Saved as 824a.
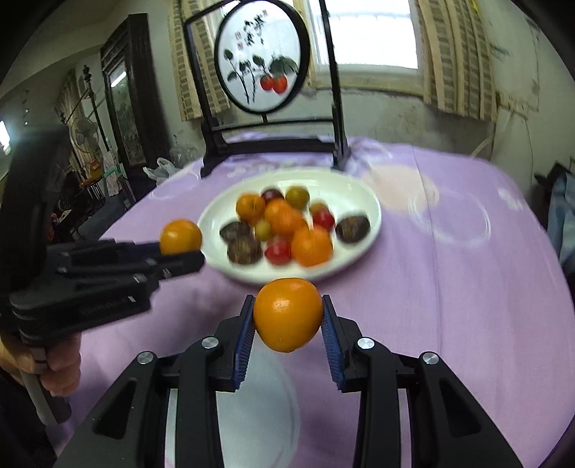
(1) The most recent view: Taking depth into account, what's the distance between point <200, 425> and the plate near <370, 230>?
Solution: 24.4 cm
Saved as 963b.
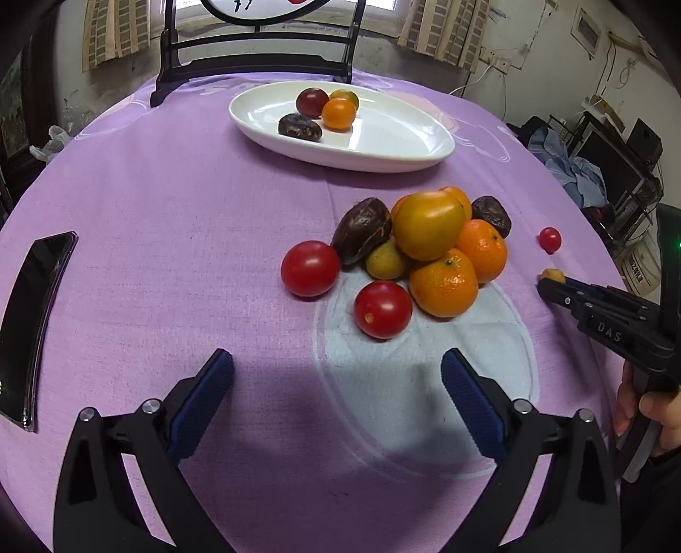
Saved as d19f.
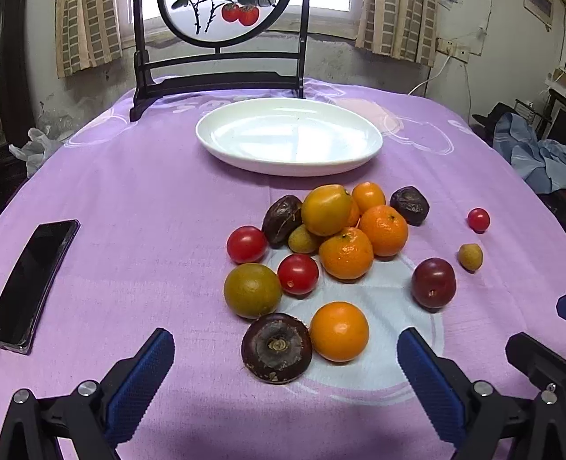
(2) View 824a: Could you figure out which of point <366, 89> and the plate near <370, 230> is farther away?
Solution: Point <366, 89>
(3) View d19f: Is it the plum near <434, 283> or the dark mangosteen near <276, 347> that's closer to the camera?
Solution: The dark mangosteen
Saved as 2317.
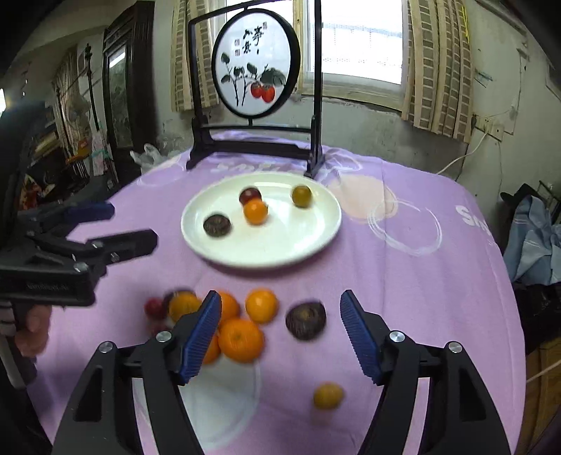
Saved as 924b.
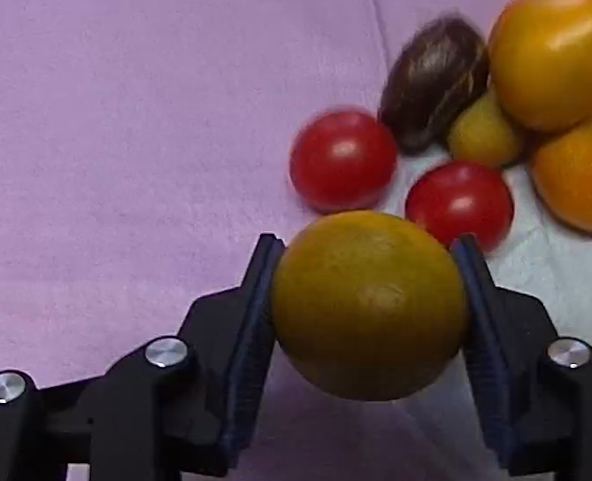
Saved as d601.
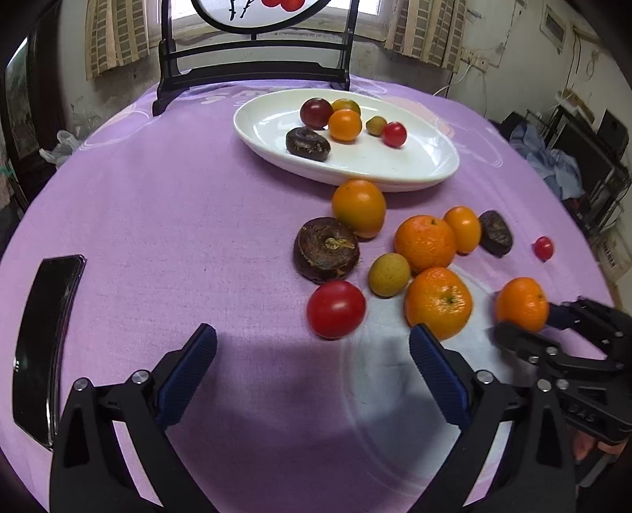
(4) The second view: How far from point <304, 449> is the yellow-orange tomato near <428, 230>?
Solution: 11.9 cm
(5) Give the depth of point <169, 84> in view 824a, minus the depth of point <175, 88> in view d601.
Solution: 72.3 cm
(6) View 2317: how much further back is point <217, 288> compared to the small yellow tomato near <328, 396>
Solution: 11.5 cm
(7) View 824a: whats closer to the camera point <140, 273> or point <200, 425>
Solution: Point <200, 425>
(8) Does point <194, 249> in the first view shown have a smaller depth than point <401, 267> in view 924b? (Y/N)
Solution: N
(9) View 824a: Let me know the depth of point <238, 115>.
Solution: 109.8 cm
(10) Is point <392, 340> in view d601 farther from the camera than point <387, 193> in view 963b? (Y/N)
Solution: N
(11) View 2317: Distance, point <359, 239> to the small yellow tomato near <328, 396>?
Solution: 23.8 cm
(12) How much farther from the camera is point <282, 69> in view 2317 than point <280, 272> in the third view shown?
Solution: 14.6 cm
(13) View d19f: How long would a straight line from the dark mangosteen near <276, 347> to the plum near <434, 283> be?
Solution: 12.5 cm
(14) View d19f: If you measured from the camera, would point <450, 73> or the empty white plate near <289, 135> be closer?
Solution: The empty white plate near <289, 135>
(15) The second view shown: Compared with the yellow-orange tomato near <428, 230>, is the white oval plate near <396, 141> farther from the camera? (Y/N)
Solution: Y
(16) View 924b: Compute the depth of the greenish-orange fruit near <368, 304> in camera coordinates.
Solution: 9.9 cm
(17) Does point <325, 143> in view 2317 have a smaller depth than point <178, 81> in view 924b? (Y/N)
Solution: N
